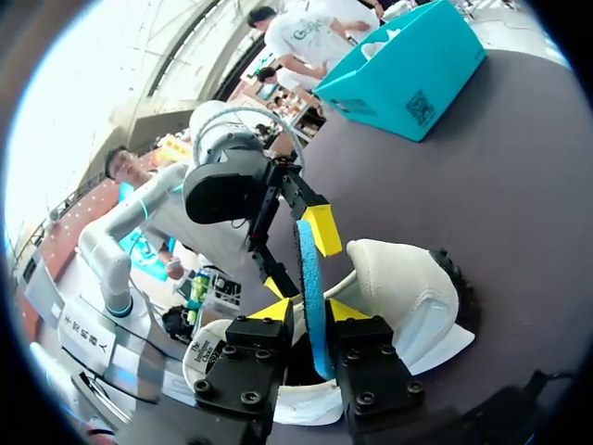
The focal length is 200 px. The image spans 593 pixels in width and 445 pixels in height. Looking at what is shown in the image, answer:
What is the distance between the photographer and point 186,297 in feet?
5.77

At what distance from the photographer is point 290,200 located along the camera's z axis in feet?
0.54

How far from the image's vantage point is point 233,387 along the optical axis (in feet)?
0.15

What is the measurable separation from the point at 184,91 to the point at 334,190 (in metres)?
7.16

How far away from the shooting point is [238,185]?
0.628ft

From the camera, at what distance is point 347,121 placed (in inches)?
20.54

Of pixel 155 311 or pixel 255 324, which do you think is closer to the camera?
pixel 255 324

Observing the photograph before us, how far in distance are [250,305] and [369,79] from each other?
569mm

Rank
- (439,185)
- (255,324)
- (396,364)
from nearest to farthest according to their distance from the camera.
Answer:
(396,364), (255,324), (439,185)

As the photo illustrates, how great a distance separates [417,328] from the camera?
9.1 centimetres

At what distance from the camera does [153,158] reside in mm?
3534

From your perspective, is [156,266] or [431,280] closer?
[431,280]

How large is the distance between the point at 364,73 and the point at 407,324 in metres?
0.26

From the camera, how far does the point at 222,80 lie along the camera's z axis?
4.96 metres

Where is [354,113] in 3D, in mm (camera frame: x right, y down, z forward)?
(103, -266, 389)

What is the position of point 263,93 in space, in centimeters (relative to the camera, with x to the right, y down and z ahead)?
(-163.1, -473.3, 552.1)

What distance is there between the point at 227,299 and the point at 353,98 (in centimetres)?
216.3

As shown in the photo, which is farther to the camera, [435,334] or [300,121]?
[300,121]

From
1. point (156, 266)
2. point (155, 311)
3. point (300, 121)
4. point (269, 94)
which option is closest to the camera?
point (155, 311)

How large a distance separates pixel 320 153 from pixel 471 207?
1.672 ft

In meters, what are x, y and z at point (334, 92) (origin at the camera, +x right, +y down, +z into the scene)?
(0.049, -0.280, 0.330)

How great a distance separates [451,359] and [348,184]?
32.9 cm

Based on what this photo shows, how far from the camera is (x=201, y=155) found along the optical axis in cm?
23.4
